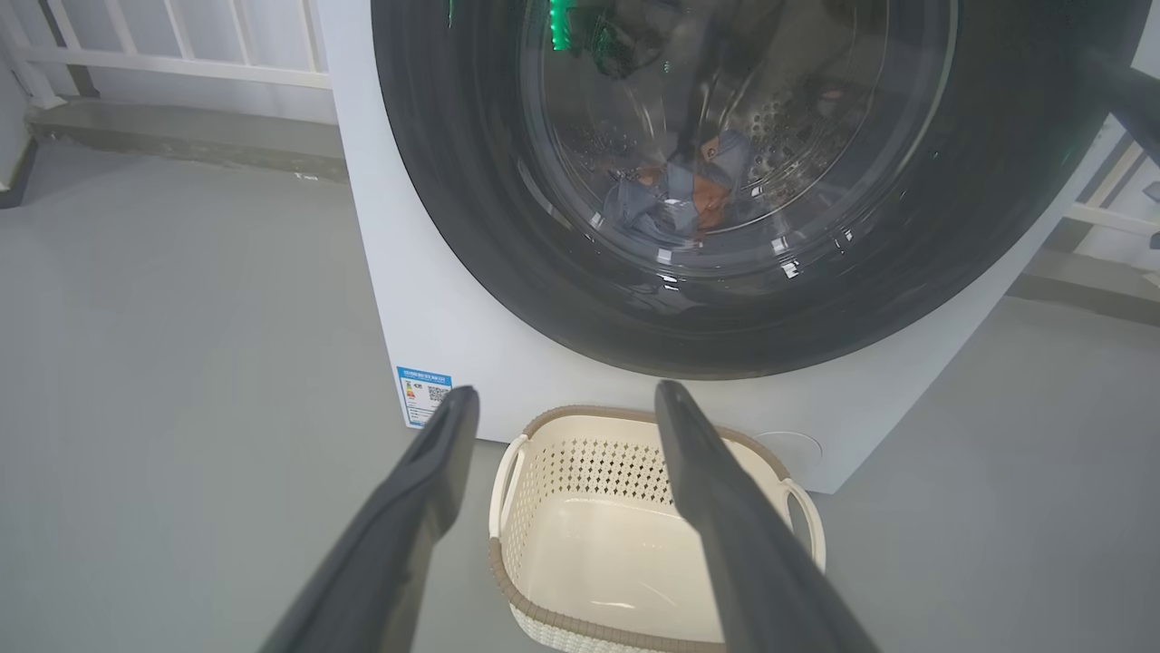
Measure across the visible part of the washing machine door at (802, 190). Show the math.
Physical size ≈ 44.7 cm
Endpoints: (416, 190), (1056, 190)
Size in the image = 1056 − 416 = 640 px
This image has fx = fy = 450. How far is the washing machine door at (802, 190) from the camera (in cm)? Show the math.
Distance from the camera = focal length × physical size / size in the image = 450 × 44.7 / 640 = 31.4 cm
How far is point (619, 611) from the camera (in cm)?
45.8
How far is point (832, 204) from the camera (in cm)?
37.7
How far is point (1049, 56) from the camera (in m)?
0.247
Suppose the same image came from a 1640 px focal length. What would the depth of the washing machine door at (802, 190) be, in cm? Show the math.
Distance from the camera = focal length × physical size / size in the image = 1640 × 44.7 / 640 = 114.5 cm
